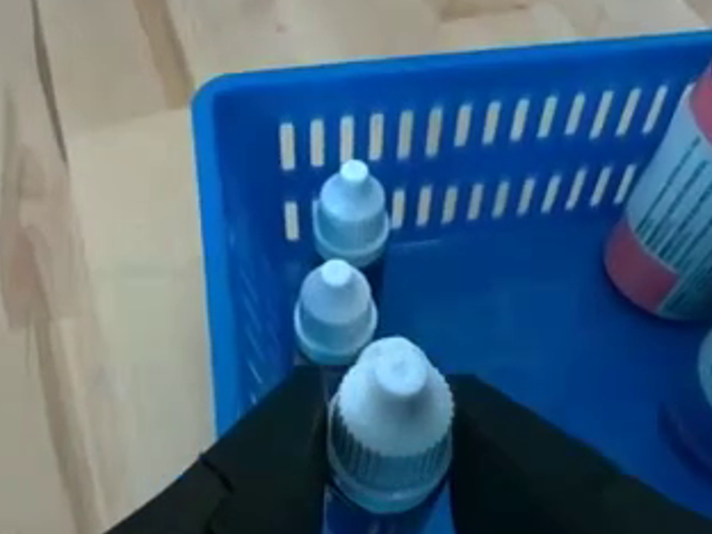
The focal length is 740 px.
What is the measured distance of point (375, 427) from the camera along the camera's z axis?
0.088 m

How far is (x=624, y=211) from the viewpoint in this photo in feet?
0.623

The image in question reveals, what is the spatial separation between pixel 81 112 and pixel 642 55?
6.39 inches

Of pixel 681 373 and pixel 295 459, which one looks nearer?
pixel 295 459

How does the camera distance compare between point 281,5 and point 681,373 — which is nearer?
point 681,373

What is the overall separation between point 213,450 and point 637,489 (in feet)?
0.139

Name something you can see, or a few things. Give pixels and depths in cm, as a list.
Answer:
- blue basket (539,313): 19.7 cm

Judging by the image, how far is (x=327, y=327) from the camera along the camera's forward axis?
14.7 centimetres

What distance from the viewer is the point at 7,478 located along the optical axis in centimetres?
16.7

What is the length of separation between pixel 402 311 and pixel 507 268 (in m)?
0.032

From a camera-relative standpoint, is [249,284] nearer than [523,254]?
Yes

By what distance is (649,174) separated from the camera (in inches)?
6.93

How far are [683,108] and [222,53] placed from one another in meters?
0.147

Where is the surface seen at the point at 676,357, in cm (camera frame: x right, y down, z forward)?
(8.1, 2.3, 19.2)

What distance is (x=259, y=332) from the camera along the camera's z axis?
0.492ft

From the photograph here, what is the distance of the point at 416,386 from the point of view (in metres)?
0.086

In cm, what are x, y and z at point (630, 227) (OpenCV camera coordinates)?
(6.7, -1.0, 18.5)

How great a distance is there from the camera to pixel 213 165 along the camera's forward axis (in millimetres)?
145
